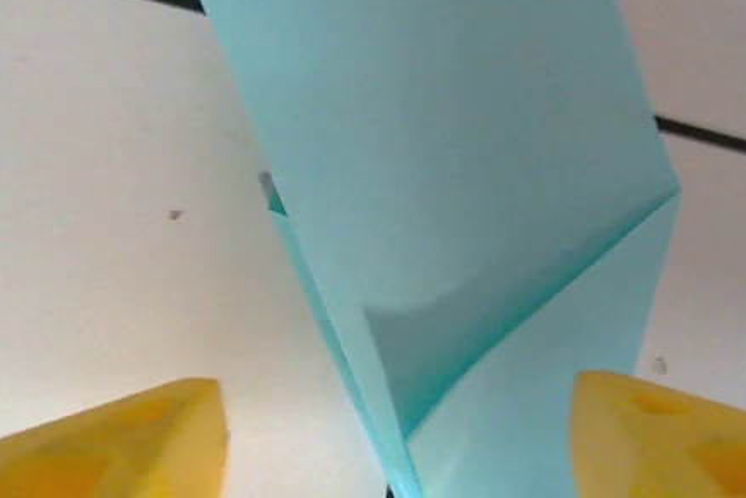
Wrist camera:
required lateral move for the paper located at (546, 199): right
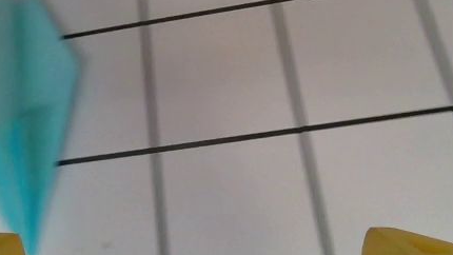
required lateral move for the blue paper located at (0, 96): left
